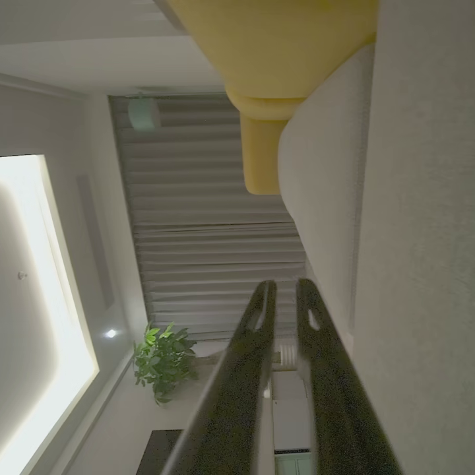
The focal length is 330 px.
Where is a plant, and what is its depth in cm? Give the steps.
Location: (163, 357)
Endpoints: (135, 367), (192, 361)
Span in pixels = sqrt((192 - 135)^2 + (367 - 361)^2) = 57 px
True span: about 59.3 cm
Distance = focal length * true span / span in pixels = 330 * 59.3 / 57 = 343.3 cm
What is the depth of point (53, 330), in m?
3.088
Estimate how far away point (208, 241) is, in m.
3.898
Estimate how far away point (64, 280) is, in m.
3.113
